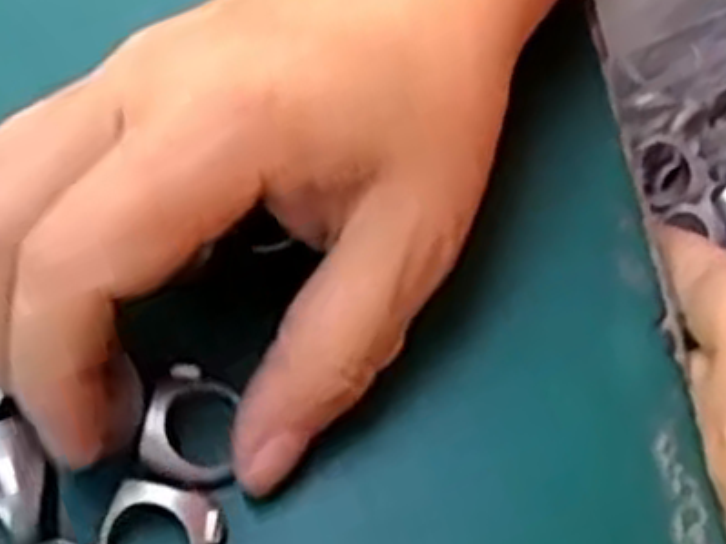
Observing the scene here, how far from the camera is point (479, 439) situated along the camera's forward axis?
0.268m

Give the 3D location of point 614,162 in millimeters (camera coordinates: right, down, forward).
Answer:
(55, -24, 290)

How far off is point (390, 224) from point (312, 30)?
40 mm

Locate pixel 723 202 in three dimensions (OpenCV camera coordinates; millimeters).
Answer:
(100, -19, 367)

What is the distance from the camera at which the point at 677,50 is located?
39.9 centimetres

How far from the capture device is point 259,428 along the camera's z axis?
254mm

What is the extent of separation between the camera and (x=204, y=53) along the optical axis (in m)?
0.241

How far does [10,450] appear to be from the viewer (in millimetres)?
253

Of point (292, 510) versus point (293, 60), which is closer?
point (293, 60)

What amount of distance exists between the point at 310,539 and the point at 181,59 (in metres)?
0.096

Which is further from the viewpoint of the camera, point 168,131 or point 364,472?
point 364,472

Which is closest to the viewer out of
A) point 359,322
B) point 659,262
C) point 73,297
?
point 73,297

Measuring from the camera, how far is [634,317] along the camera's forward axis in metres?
0.278

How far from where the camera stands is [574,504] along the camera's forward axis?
10.25 inches

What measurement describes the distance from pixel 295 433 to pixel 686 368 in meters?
0.082

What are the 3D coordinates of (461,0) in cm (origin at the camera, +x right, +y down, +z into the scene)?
(1.9, -5.4, 25.8)

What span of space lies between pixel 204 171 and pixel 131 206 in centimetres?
1.4

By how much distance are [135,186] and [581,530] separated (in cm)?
10.8

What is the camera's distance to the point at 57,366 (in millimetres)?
233

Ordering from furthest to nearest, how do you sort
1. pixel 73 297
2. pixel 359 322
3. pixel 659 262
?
pixel 659 262, pixel 359 322, pixel 73 297

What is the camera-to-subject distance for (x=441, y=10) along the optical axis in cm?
25.4

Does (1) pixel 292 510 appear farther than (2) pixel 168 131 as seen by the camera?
Yes
